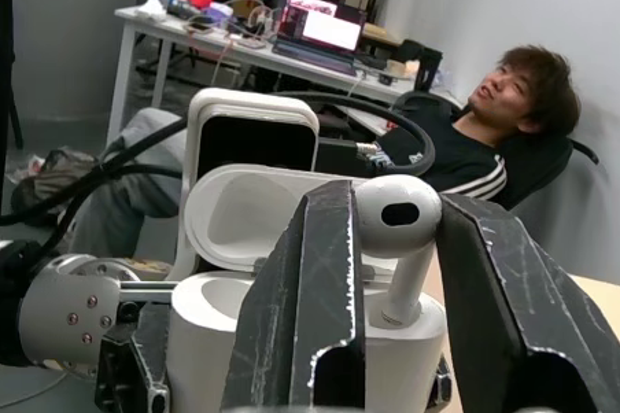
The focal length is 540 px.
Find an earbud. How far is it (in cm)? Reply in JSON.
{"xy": [399, 209], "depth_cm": 9.6}
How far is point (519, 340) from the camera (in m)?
0.061
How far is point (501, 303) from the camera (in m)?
0.065
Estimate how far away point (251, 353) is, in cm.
6.0
